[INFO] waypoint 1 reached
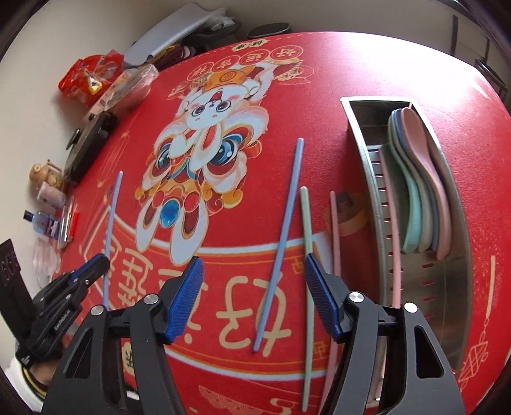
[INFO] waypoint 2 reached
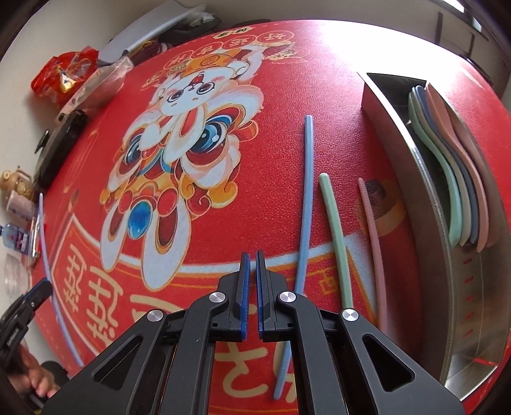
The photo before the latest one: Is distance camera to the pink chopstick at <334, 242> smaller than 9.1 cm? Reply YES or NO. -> NO
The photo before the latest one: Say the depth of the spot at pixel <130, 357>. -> roughly 18.4 cm
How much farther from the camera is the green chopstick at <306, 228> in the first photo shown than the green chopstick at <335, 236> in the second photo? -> 5.4 cm
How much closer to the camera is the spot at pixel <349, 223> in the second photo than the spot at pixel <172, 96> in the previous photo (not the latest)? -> 25.6 cm
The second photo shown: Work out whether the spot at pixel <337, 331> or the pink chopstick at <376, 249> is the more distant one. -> the pink chopstick at <376, 249>
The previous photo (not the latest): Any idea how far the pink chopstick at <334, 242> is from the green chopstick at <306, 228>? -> roughly 2.8 cm
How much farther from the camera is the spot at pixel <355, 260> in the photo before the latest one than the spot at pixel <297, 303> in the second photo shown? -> 8.1 cm
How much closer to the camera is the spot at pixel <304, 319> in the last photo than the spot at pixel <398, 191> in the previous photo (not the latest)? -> 9.3 cm
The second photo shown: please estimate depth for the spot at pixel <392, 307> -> roughly 9.4 cm
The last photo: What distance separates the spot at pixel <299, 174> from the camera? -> roughly 14.5 cm
